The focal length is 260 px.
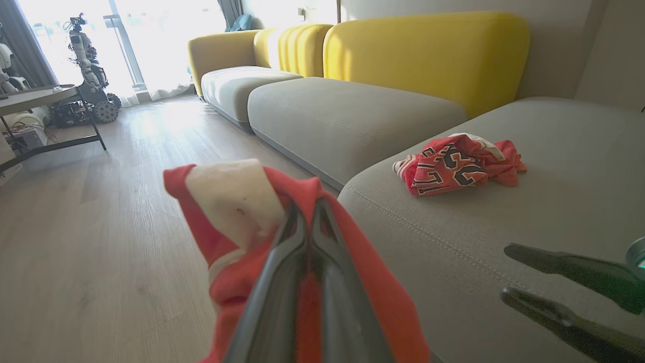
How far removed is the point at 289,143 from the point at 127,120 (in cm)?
223.4

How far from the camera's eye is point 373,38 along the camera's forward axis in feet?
4.700

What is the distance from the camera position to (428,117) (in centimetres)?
98.4

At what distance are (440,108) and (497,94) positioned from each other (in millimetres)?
294

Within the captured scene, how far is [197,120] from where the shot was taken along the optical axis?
2.337 meters

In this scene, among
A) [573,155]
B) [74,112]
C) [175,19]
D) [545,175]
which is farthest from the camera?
[175,19]

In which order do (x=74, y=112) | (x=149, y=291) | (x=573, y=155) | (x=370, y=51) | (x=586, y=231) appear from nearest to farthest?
(x=586, y=231) < (x=573, y=155) < (x=149, y=291) < (x=370, y=51) < (x=74, y=112)

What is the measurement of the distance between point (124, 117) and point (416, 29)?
9.842 feet

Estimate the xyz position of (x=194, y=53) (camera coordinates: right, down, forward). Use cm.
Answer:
(-129.6, -128.7, 251.5)

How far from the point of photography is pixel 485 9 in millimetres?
1204

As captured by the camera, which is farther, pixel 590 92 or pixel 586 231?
pixel 590 92

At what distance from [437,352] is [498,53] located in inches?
43.78

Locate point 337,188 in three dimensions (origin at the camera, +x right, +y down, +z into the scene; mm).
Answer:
(61, 32, 1123)

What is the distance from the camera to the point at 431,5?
4.637 feet

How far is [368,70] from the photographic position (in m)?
1.504

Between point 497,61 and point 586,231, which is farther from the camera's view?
point 497,61

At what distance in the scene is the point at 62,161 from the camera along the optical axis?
174.4 centimetres

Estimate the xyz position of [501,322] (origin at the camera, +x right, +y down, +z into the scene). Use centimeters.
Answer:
(26.0, 20.5, 37.8)

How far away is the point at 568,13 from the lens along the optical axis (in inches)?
38.55

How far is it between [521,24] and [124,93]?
3.877m

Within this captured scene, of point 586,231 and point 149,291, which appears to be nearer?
point 586,231

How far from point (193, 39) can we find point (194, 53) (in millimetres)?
135

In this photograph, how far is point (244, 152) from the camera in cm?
164.0
